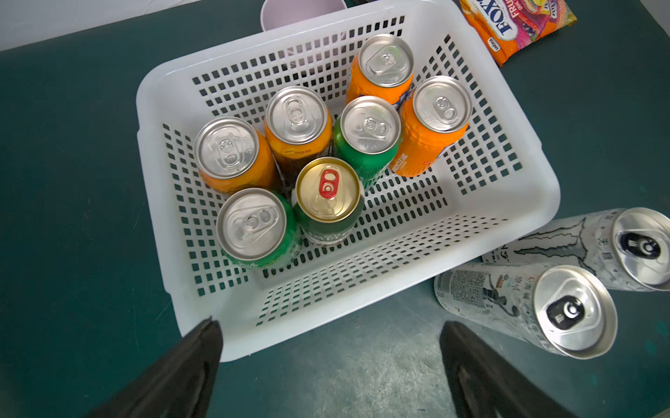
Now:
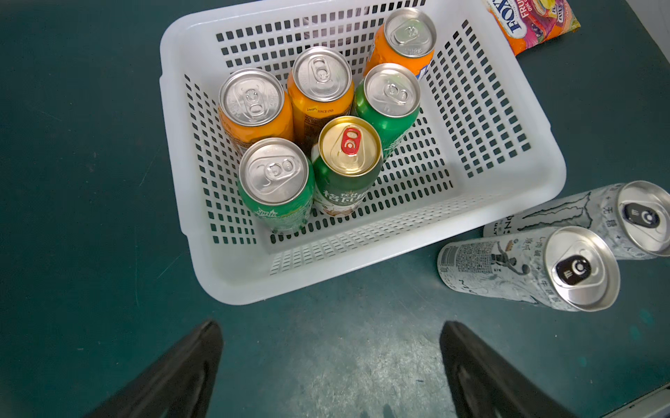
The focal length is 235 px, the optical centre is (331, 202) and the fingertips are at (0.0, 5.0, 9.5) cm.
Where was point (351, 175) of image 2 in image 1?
[330, 221]
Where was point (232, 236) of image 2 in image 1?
[220, 281]
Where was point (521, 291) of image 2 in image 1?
[514, 331]
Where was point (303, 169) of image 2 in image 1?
[281, 218]
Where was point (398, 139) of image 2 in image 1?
[381, 170]
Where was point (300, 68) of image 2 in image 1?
[274, 110]
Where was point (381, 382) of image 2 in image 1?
[382, 413]
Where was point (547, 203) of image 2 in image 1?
[541, 228]
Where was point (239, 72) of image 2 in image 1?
[212, 123]
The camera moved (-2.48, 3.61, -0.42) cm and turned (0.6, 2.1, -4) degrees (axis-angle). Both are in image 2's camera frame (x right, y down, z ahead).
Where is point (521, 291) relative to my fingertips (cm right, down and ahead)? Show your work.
Same point in image 1: (514, 331)
Lens distortion: small
With the camera's turn undone = (514, 331) rotated by (-0.6, -2.1, 4) degrees = (492, 343)
Disparity in y = 343 - 291 = 52 px
Pixels from centre = 343 - 202 = 141 px
Depth = (focal length * move down - pixels from centre * move ahead) / disparity = (235 * 3.61 - 141 * (-0.42)) / 52 = (848.35 - (-59.22)) / 52 = 907.57 / 52 = 17.5 cm
Right of the camera ≈ 14.2 cm
Down from the camera ≈ 6.2 cm
Offset = (right, down, depth) - fingertips = (14.2, 6.2, 17.5) - (0.0, 5.0, 9.5) = (14.2, 1.2, 8.0) cm
Would the fingertips close on that exact spot? no
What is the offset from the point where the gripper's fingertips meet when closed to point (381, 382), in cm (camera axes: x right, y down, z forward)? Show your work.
Same point in image 1: (382, 413)
Lens distortion: small
With the camera's turn undone = (382, 413) rotated by (-0.6, -2.1, 4) degrees = (359, 419)
Disparity in y = 419 - 382 = 37 px
Pixels from centre = 419 - 202 = 217 px
Depth = (focal length * move down - pixels from centre * move ahead) / disparity = (235 * 3.61 - 217 * (-0.42)) / 37 = (848.35 - (-91.14)) / 37 = 939.49 / 37 = 25.4 cm
Right of the camera ≈ 5.4 cm
Down from the camera ≈ 18.4 cm
Offset = (right, down, depth) - fingertips = (5.4, 18.4, 25.4) - (0.0, 5.0, 9.5) = (5.4, 13.4, 15.9) cm
Would the fingertips close on that exact spot? no
